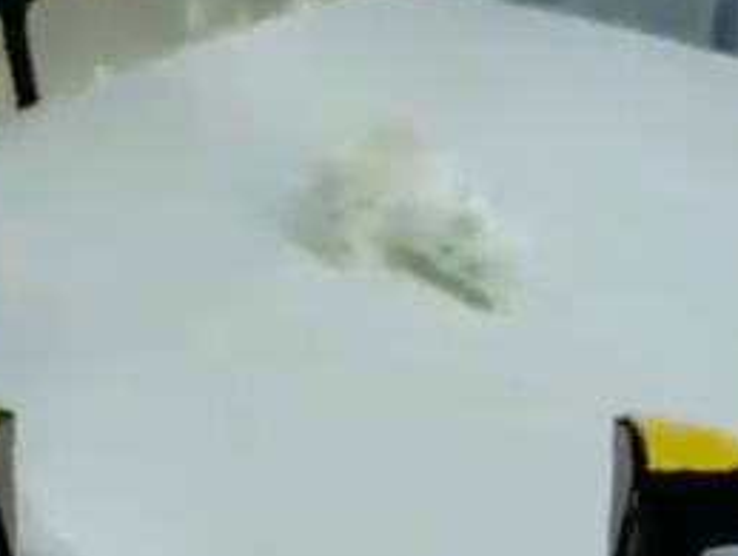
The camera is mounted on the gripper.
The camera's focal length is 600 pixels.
Need depth of the table located at x=505, y=403 from the camera. In cm, please. Number only. -> 33
Which of the two, pixel x=622, y=551 or pixel x=733, y=135, is further from the camera? -> pixel x=733, y=135
Which is nearer in depth, pixel x=579, y=508 or pixel x=406, y=64? -> pixel x=579, y=508
Depth of pixel x=494, y=149 from the viewer? In cm, please. Number only. -> 57
In this photo, does pixel x=500, y=389 lie less than 70 centimeters from the point the shot was taken from? -> yes
depth from camera for pixel x=123, y=437
In cm, please. Number only. -> 30
Let me check the distance from the table located at x=505, y=403 to pixel x=406, y=64. In cm, please. Number only. -> 55
